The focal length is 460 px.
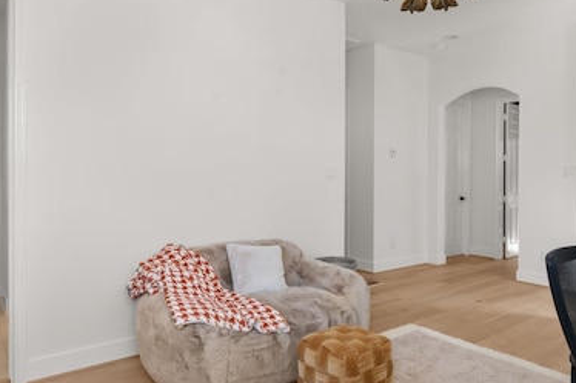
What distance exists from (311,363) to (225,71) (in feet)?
7.52

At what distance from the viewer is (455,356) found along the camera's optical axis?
10.1ft

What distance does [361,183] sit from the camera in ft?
18.9

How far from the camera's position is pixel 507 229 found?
21.6ft

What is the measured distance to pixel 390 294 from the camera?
183 inches

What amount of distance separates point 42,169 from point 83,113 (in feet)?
1.42

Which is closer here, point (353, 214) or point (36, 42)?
point (36, 42)

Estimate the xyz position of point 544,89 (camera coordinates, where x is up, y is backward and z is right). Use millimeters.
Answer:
(1137, -4890, 2866)

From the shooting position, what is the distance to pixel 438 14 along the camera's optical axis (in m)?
4.50

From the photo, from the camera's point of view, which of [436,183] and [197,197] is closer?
[197,197]

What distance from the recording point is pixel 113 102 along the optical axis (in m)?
3.08

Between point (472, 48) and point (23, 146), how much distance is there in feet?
16.4

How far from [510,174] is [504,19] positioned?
280cm

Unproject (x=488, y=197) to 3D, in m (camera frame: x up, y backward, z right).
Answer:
(-0.08, -6.59, 2.98)

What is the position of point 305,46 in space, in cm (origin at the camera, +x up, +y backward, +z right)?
(130, -404, 17)

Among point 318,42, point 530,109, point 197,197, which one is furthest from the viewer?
point 530,109

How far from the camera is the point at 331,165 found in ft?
14.0

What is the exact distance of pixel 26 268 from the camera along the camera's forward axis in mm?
2848

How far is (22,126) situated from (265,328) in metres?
1.87

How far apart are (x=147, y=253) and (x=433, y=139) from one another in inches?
166

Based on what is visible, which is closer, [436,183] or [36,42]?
[36,42]

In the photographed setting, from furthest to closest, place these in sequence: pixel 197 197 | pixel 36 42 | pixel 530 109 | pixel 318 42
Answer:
pixel 530 109
pixel 318 42
pixel 197 197
pixel 36 42

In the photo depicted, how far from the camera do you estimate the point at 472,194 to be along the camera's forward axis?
6.85 metres
